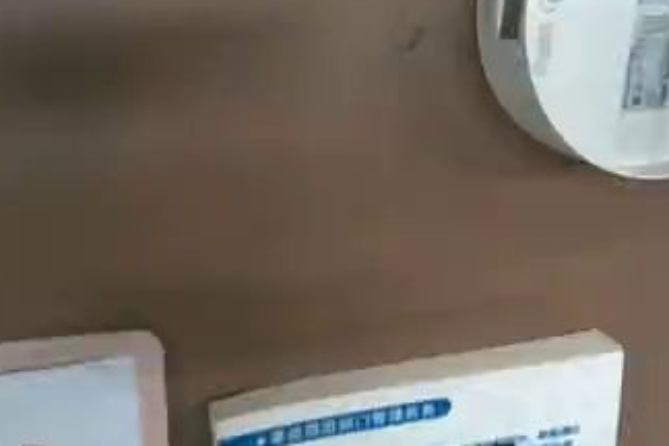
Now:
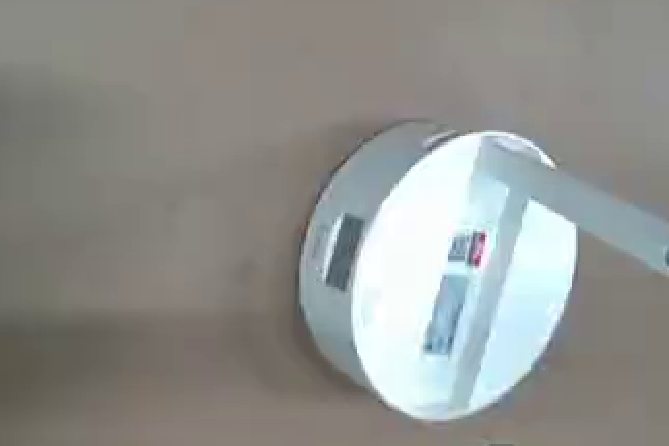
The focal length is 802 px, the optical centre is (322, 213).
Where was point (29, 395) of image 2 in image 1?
[218, 178]
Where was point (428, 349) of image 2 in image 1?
[636, 104]
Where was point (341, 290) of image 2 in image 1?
[515, 40]
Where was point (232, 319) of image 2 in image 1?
[409, 92]
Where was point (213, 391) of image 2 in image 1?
[401, 169]
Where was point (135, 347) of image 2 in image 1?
[312, 127]
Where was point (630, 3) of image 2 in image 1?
out of view
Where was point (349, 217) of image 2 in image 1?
out of view
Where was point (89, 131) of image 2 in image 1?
out of view
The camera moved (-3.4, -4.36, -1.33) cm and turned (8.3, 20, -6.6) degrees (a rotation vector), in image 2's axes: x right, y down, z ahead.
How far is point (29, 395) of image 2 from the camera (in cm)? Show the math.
In image 1: (218, 178)
Lens distortion: small
Corrected for the turn = (218, 178) rotated by (-8.3, -20, 6.6) degrees = (-96, 267)
Disparity in y = 267 - 395 = -128 px
Pixels from centre = 267 - 213 = 54 px
Depth = (focal length × move down - pixels from centre × move ahead) / disparity = (802 × (-4.36) - 54 × (-1.33)) / (-128) = (-3496.72 - (-71.82)) / (-128) = -3424.9 / (-128) = 26.8 cm
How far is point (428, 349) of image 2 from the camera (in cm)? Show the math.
In image 1: (636, 104)
Lens distortion: small
Corrected for the turn = (636, 104) rotated by (-8.3, -20, 6.6) degrees = (343, 244)
Disparity in y = 244 - 349 = -105 px
Pixels from centre = 244 - 213 = 31 px
Depth = (focal length × move down - pixels from centre × move ahead) / disparity = (802 × (-4.36) - 31 × (-1.33)) / (-105) = (-3496.72 - (-41.23)) / (-105) = -3455.49 / (-105) = 32.9 cm
